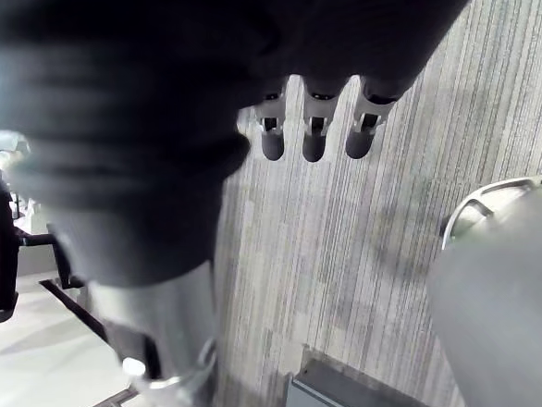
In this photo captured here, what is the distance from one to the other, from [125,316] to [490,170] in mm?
616

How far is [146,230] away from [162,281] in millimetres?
19

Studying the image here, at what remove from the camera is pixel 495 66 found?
50.5cm

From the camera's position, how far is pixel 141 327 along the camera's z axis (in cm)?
8.2

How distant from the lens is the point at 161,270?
0.076 m

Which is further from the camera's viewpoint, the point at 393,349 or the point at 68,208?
the point at 393,349

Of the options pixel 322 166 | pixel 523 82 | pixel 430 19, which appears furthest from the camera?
pixel 322 166

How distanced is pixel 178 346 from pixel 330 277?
601 millimetres

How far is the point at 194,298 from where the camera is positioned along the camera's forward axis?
0.279ft

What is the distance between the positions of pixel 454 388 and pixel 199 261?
0.669 m

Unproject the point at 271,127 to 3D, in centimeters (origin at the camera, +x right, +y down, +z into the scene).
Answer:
(0.0, -4.8, 17.7)

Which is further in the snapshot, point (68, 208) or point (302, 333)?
point (302, 333)

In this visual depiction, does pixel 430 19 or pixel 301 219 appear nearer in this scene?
pixel 430 19

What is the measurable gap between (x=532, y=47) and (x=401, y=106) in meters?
0.219

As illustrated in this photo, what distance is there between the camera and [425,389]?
1.803ft

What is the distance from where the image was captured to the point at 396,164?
583 millimetres

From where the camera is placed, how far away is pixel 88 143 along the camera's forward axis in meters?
0.050

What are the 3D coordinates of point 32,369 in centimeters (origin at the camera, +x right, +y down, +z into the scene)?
(-84.8, 59.2, 96.8)

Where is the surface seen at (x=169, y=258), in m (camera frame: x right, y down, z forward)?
(-0.027, 0.015, 0.075)

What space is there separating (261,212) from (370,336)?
1.276ft

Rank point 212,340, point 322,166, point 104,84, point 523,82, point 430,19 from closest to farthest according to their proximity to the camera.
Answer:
1. point 104,84
2. point 430,19
3. point 212,340
4. point 523,82
5. point 322,166

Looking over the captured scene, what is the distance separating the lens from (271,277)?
73.3 centimetres

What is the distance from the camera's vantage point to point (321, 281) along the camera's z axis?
2.174 feet
